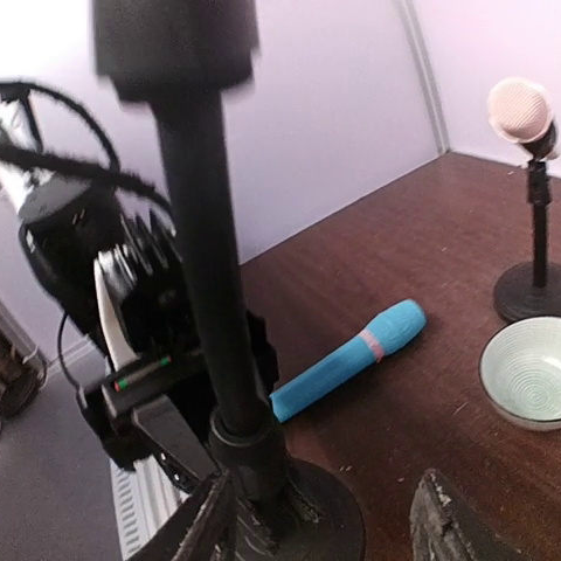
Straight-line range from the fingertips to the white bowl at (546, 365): 304mm.
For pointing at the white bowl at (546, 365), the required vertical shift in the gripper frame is down.
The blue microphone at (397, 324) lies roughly 331mm from the fingertips.
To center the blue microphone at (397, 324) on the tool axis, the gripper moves 83mm right and 123mm down.
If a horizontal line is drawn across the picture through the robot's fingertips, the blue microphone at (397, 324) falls above it.
